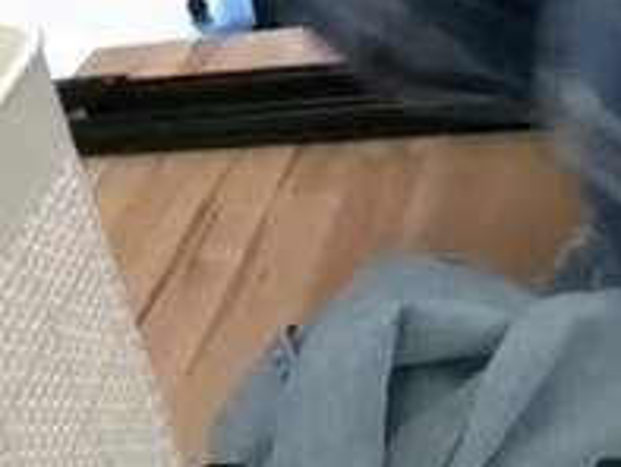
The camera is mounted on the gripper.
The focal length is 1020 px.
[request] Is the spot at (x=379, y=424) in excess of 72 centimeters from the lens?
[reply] no
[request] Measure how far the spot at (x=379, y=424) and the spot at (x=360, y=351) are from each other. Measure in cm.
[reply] Approximately 2.4 centimeters.
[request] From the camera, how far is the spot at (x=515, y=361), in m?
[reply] Depth: 0.287 meters.
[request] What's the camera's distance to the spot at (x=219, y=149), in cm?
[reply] The camera is 68.6 centimeters from the spot at (x=219, y=149).
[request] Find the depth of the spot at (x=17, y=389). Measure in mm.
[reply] 216 millimeters or so.
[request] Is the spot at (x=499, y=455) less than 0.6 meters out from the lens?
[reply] yes
